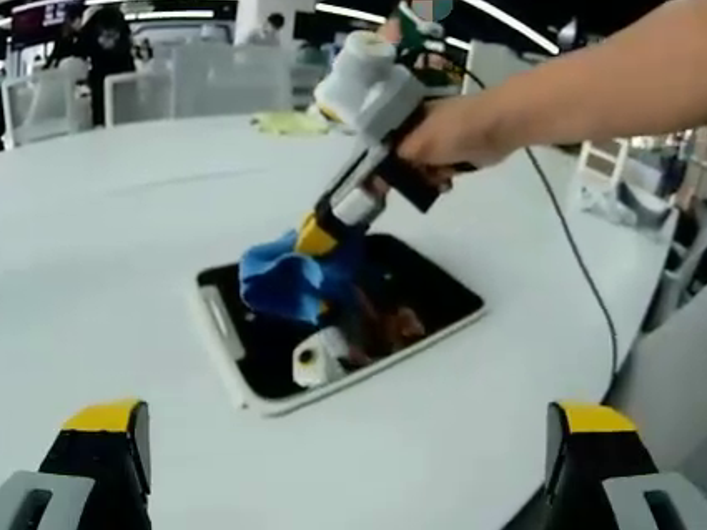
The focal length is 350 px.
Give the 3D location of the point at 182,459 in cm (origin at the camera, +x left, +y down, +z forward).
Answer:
(9.5, 11.2, 16.2)

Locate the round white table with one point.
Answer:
(39,276)

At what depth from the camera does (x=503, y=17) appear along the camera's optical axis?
4.095 meters

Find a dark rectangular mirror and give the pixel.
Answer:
(411, 313)

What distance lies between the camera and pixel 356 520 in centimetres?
15.0

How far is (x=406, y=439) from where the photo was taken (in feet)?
0.656

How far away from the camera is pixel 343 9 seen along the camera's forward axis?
4.544 m

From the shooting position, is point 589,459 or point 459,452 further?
point 459,452

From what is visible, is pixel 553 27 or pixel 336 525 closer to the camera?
pixel 336 525

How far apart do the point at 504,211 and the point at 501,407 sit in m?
0.428

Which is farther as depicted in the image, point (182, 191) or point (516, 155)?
point (516, 155)

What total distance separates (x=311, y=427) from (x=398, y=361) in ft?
0.283

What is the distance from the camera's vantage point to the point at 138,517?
59 mm

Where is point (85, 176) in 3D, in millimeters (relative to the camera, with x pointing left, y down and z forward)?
(480, -154, 487)

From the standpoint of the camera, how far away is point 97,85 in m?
1.600

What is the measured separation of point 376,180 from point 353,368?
14.3 cm

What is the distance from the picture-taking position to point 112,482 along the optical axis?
57 mm

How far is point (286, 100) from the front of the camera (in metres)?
1.218

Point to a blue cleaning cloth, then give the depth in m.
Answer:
(283, 276), 0.301 m

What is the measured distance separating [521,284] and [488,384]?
17.1 centimetres
